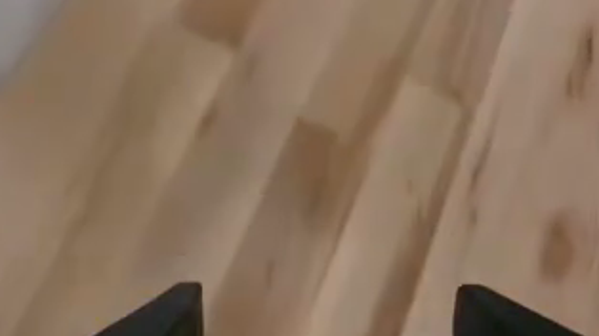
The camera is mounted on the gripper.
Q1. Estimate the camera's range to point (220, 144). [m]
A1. Point (220, 144) sits about 0.311 m away.

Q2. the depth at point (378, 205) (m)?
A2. Approximately 0.316 m.

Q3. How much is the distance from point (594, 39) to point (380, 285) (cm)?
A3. Roughly 21.2 cm in a straight line.

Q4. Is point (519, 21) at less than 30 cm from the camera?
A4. No.

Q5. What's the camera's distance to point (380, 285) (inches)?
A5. Somewhere near 11.8 in.

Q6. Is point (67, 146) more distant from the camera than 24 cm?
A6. Yes.

